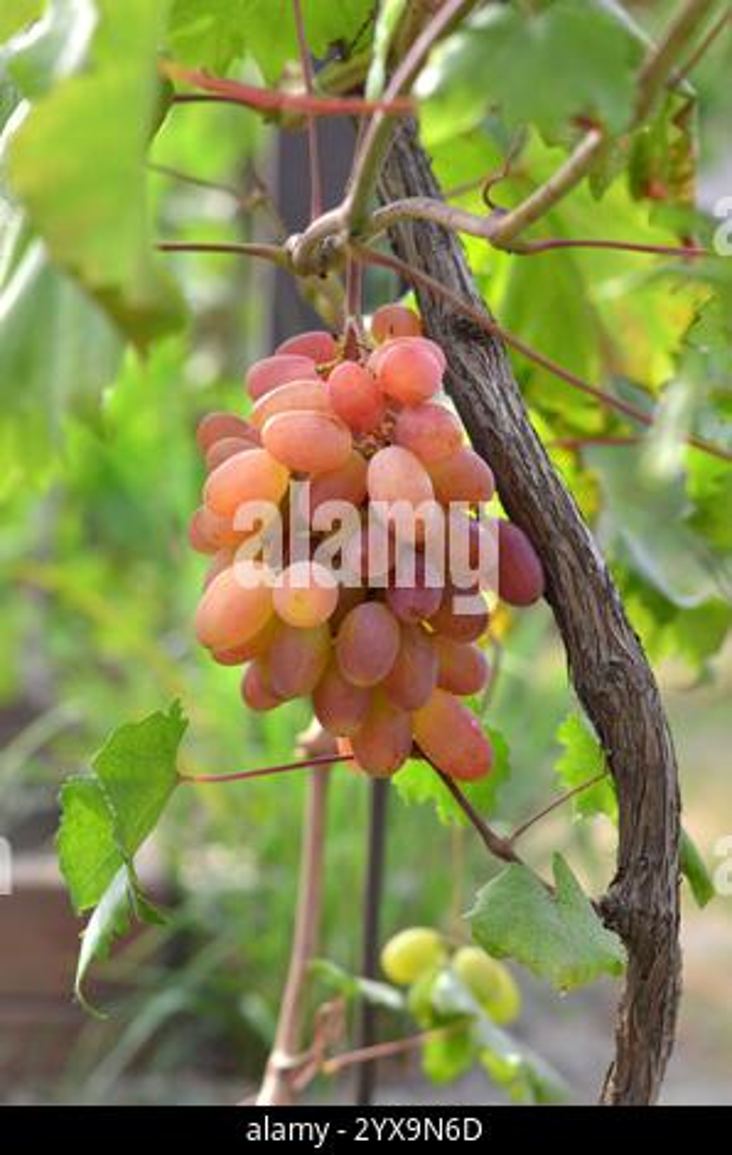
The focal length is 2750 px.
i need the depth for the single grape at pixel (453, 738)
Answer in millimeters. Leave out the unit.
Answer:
932
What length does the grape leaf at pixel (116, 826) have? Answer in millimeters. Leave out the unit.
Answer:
100
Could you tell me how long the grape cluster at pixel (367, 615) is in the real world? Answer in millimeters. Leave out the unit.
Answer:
142
